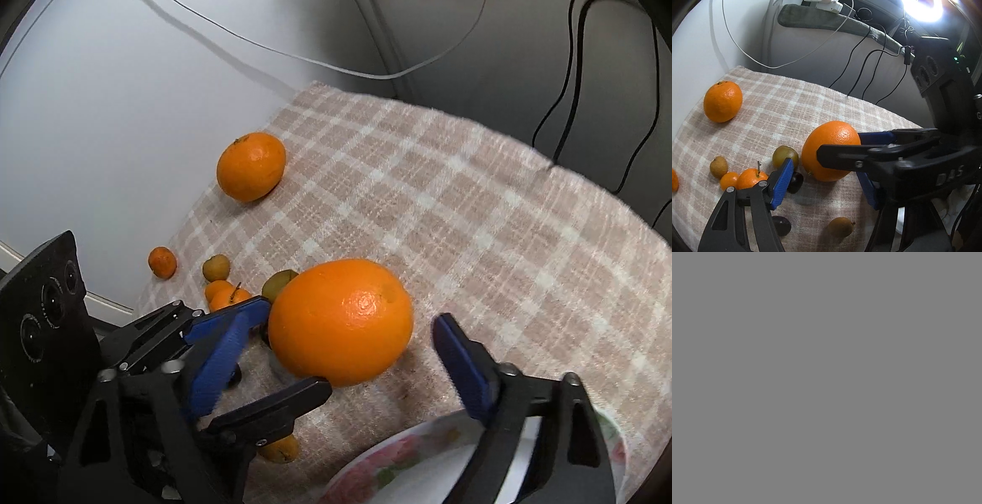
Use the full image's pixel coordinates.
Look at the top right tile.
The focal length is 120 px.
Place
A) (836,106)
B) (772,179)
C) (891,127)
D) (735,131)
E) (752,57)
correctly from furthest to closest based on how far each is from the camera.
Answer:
(752,57), (891,127), (836,106), (735,131), (772,179)

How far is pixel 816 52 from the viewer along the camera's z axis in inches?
13.02

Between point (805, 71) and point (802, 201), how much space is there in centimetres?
39.3

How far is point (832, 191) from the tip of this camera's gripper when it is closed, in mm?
47

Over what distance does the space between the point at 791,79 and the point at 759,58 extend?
244mm

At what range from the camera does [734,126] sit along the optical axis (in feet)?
0.477

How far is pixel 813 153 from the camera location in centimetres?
11.3

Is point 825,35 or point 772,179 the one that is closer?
point 772,179

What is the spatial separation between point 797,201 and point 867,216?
9.6 cm

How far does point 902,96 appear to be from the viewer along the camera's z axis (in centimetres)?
40.3

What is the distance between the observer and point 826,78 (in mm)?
399

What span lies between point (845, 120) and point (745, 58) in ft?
1.160

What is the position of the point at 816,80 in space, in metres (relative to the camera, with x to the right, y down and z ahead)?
(-0.030, -0.174, 0.406)

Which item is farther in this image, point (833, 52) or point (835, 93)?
point (833, 52)

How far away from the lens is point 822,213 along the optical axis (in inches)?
4.57

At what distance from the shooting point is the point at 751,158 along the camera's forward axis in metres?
0.130

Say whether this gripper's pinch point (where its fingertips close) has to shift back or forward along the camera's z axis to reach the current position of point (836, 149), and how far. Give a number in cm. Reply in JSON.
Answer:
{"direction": "back", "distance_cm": 4.5}

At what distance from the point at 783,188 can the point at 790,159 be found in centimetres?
3.3

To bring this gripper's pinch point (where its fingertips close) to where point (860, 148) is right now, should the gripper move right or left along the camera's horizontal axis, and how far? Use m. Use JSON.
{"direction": "right", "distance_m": 0.023}

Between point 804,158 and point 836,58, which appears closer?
point 804,158

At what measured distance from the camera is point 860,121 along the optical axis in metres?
0.240

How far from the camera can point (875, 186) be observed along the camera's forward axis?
0.073 meters

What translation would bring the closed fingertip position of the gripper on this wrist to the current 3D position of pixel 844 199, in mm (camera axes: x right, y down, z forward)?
(26, 58, 4)

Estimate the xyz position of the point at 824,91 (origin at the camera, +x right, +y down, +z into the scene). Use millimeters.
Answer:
(0, -85, 263)

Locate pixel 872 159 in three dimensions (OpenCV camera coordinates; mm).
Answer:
(27, 17, 63)

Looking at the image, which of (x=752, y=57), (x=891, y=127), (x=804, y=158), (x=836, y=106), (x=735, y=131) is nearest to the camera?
(x=804, y=158)

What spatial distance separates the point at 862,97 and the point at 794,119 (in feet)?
1.095
